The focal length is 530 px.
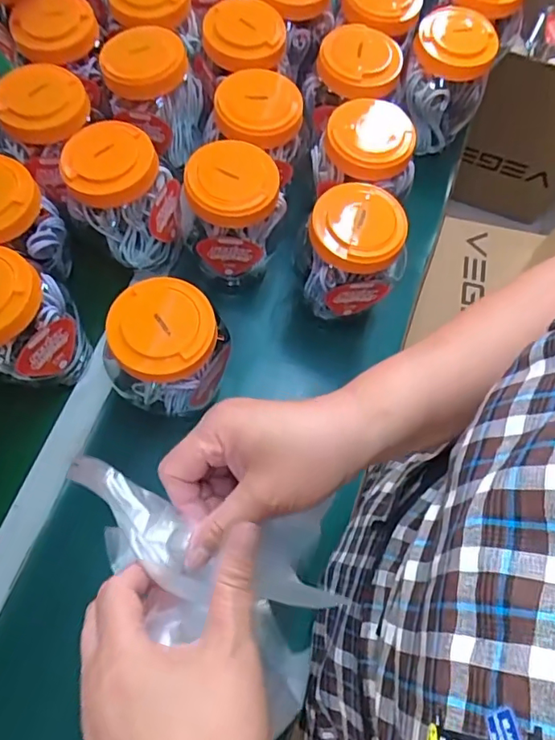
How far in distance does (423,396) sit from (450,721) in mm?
160

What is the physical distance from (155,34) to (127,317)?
0.352 meters

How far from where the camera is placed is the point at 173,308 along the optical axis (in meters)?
0.468

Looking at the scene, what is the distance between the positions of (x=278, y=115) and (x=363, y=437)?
42.5 centimetres

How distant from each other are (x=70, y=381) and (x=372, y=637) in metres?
0.430

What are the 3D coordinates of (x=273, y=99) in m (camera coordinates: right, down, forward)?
(-0.004, -0.290, 0.570)

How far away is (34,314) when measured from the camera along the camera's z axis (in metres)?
0.489

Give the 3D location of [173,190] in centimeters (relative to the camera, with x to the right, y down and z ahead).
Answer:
(-11.4, -19.6, 58.1)

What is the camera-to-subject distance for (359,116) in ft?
1.860

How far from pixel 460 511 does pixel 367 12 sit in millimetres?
630

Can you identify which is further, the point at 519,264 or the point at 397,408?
the point at 519,264

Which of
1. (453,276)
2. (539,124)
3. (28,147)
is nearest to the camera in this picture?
(28,147)

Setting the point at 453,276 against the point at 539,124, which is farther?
the point at 539,124

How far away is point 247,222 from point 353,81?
224 mm

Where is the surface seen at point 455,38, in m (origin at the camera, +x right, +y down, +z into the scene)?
(0.210, -0.391, 0.629)

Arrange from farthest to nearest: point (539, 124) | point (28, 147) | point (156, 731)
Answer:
point (539, 124) > point (28, 147) > point (156, 731)

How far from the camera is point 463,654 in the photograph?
0.186 m

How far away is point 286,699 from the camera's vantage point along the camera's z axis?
0.405 meters

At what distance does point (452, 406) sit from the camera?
1.009ft

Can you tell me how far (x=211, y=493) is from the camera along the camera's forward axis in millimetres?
324

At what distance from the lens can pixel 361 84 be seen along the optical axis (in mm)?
602

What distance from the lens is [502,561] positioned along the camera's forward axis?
190 millimetres

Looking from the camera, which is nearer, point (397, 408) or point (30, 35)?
point (397, 408)
